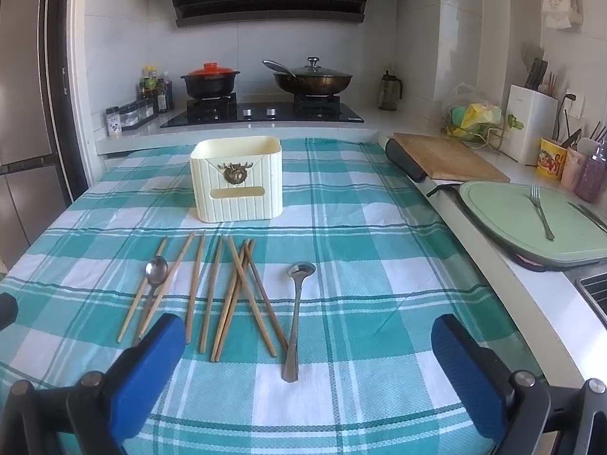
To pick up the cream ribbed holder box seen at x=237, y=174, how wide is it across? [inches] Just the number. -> 6.2
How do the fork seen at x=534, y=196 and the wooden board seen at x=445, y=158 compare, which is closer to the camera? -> fork
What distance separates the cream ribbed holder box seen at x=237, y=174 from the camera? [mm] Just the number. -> 490
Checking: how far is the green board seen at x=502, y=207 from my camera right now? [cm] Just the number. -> 46.0
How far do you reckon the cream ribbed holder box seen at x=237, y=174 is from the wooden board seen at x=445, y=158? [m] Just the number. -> 0.483
